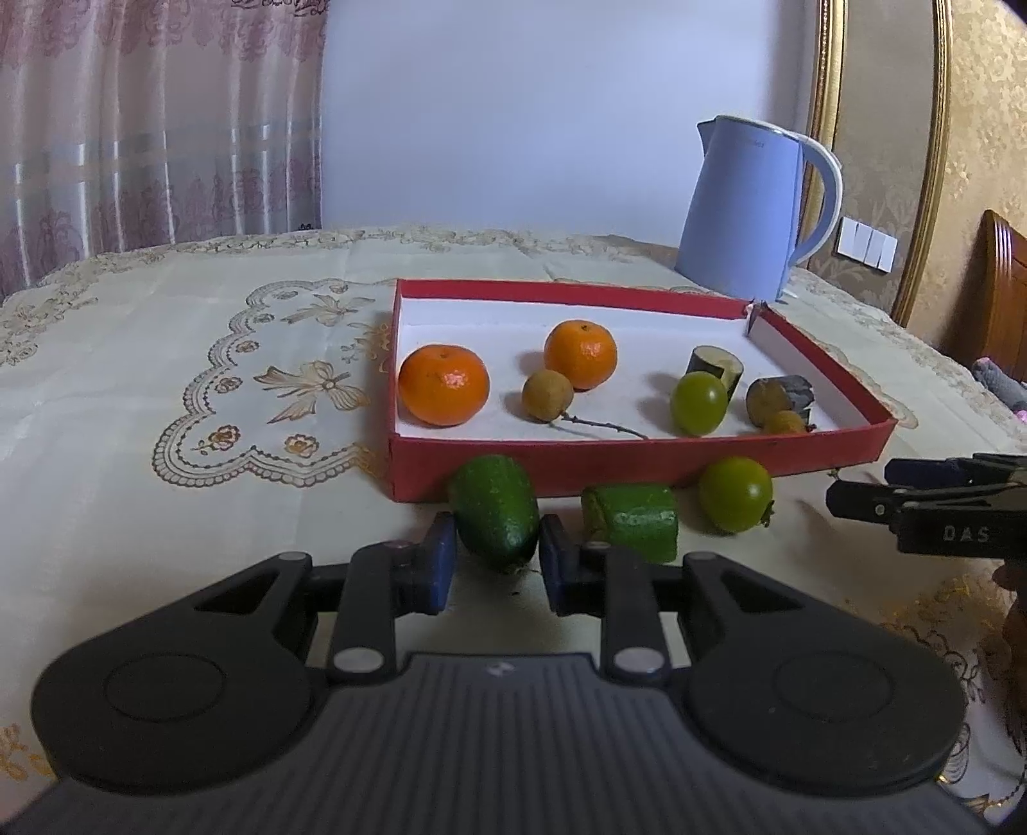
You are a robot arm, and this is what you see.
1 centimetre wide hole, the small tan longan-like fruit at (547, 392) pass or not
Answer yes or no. No
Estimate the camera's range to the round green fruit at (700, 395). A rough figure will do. ~24 centimetres
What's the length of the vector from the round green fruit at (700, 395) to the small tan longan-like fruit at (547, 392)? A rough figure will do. ~8 centimetres
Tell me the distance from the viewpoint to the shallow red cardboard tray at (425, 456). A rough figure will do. ~18 centimetres
